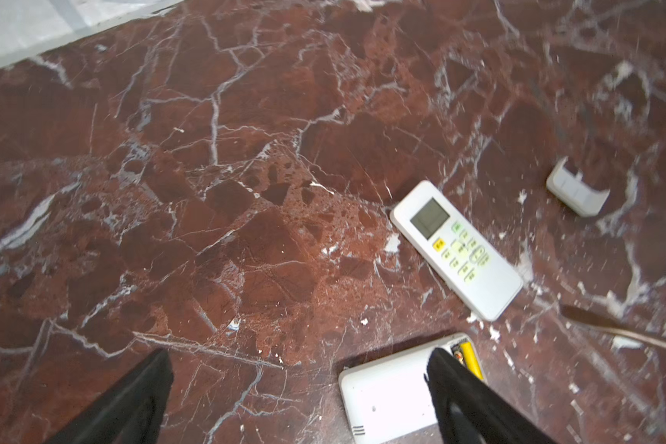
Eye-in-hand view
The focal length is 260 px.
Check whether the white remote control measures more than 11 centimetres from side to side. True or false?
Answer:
False.
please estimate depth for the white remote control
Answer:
25.1 centimetres.
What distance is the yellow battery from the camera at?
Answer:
23.4 centimetres.
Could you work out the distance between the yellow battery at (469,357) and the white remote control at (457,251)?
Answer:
8.9 centimetres.
